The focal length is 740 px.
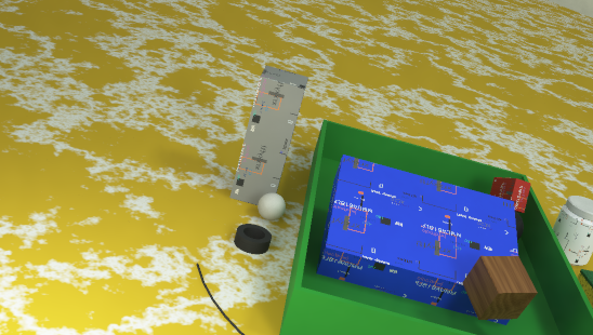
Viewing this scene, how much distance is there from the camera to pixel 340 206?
3.473 ft

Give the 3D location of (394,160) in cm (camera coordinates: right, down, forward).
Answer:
(18.7, -1.4, 141.4)

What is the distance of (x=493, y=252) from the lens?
3.469 feet

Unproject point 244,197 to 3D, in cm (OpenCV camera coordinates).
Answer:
(-8.3, 4.7, 117.6)

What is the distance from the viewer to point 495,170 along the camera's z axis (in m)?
1.403

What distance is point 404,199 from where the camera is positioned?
109.9 centimetres

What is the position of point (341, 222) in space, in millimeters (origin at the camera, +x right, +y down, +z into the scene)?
(63, 76, 1037)

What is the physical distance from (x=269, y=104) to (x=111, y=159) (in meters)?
0.283

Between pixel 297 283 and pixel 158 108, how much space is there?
686mm

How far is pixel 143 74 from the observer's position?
5.248 ft

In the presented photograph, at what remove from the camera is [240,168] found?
1.157m

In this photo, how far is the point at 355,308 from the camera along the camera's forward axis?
85.5 centimetres

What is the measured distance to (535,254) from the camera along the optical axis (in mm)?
1231

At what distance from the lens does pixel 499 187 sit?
131.3cm
